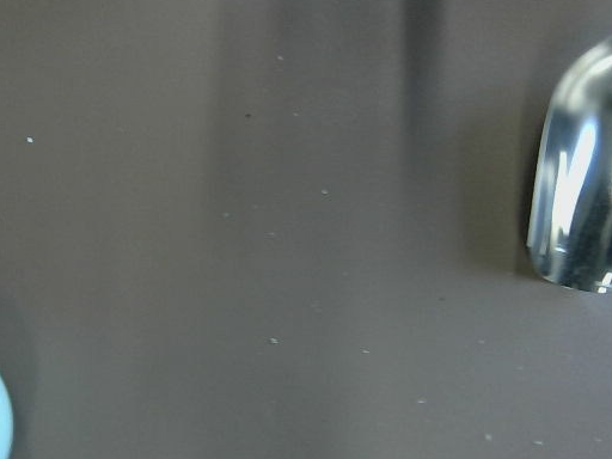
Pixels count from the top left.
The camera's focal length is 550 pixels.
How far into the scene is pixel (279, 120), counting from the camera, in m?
0.355m.
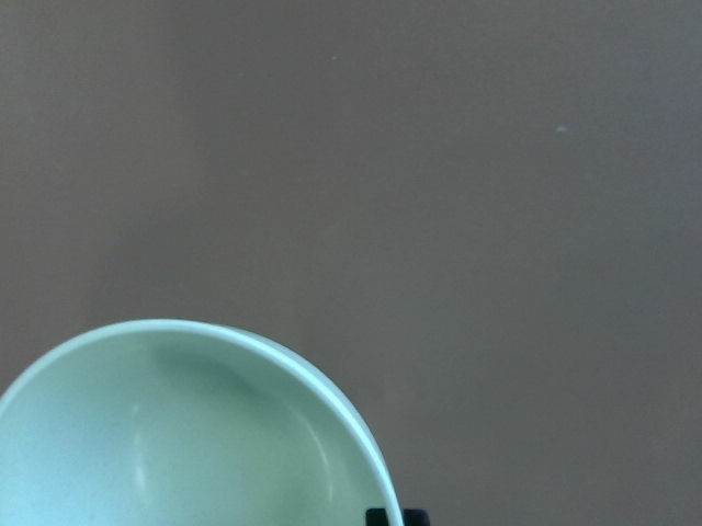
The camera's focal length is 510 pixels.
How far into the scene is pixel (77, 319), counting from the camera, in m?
0.255m.
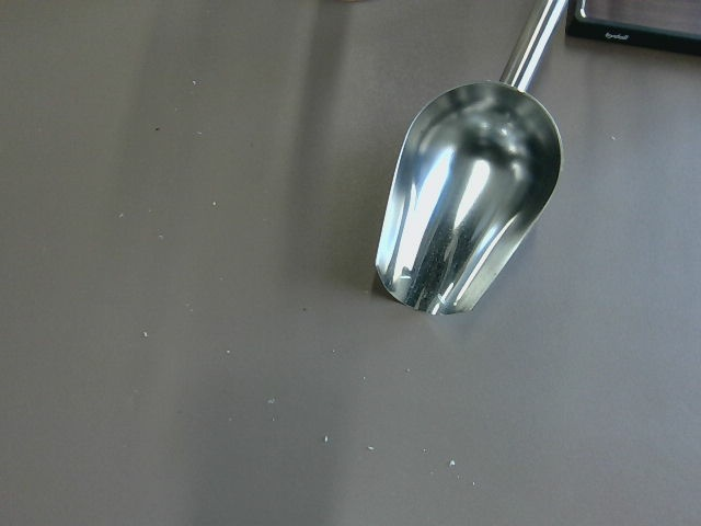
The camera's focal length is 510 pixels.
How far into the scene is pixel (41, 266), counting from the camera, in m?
0.345m.
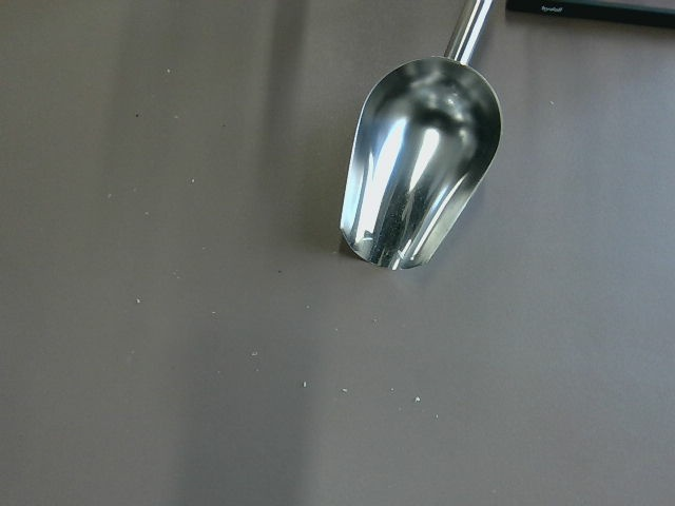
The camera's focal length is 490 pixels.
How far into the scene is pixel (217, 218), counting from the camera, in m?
0.365m.
